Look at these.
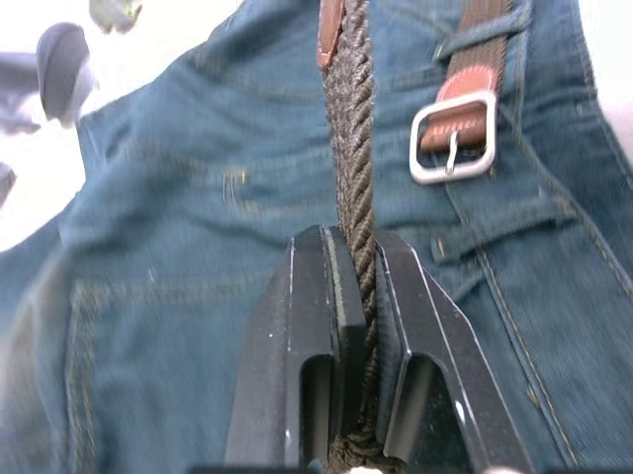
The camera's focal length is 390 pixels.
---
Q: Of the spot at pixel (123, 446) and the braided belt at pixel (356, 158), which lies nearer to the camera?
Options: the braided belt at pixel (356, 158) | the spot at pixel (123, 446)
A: the braided belt at pixel (356, 158)
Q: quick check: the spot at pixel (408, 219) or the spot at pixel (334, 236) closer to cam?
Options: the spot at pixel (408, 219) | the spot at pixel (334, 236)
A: the spot at pixel (334, 236)
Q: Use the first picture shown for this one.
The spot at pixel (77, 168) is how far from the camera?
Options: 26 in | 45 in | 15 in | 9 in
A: 15 in
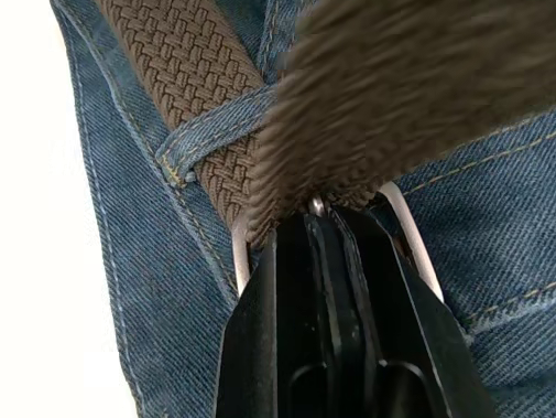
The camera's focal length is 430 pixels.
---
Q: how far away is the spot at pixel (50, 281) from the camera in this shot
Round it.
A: 5 in.
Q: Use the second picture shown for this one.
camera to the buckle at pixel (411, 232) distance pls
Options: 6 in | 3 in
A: 3 in
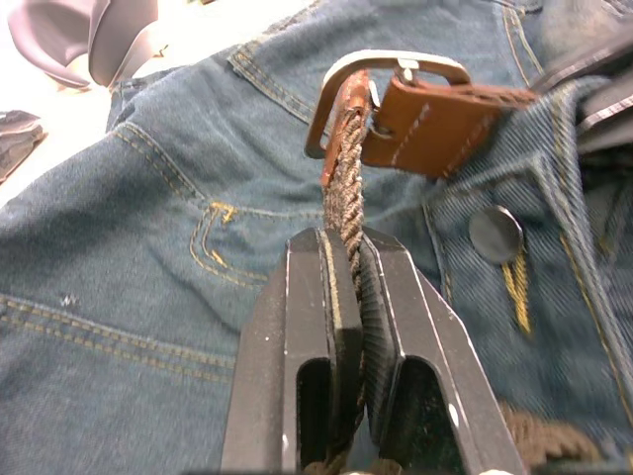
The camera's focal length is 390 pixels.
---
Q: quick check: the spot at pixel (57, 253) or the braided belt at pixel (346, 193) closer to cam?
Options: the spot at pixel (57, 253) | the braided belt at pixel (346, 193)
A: the braided belt at pixel (346, 193)
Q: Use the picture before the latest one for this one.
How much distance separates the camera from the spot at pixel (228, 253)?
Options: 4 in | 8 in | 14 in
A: 4 in
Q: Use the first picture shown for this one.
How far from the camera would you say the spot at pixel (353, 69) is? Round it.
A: 3 in.
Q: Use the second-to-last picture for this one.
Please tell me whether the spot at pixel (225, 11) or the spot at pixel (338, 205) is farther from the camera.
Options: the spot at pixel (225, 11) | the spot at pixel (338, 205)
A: the spot at pixel (225, 11)
